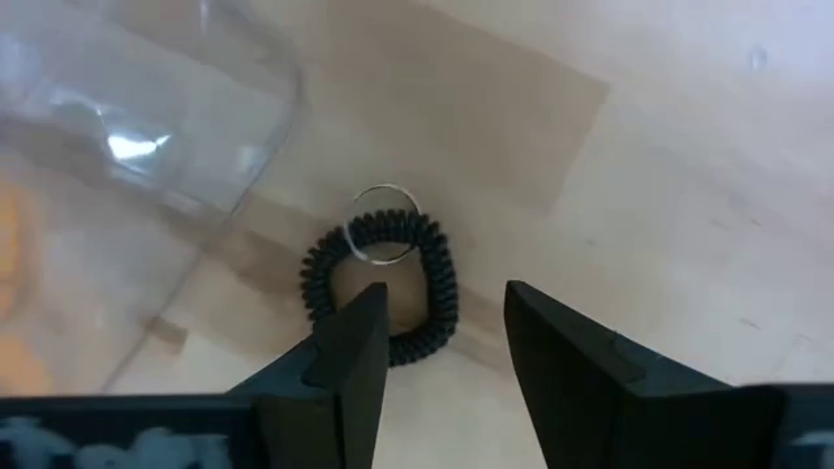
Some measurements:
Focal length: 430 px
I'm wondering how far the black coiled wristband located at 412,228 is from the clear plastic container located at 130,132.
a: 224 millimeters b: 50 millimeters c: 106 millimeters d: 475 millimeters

c

